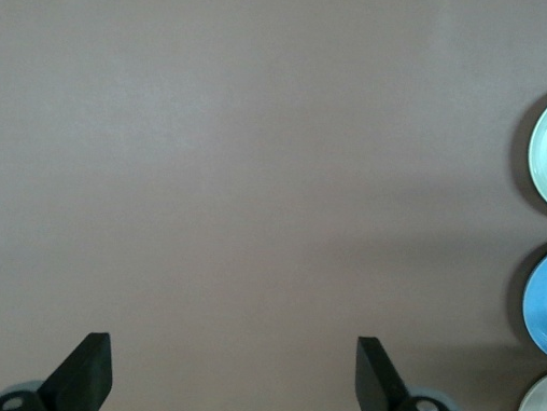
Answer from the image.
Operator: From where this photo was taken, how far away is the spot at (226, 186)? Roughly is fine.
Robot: The spot at (226, 186) sits 0.61 m from the camera.
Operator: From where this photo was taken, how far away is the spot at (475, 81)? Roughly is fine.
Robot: The spot at (475, 81) sits 0.59 m from the camera.
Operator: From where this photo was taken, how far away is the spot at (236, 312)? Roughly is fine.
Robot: The spot at (236, 312) sits 0.64 m from the camera.
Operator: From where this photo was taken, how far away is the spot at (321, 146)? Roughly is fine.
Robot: The spot at (321, 146) sits 0.61 m from the camera.
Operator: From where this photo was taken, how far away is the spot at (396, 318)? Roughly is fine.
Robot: The spot at (396, 318) sits 0.64 m from the camera.
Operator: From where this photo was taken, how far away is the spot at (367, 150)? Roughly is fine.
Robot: The spot at (367, 150) sits 0.61 m from the camera.
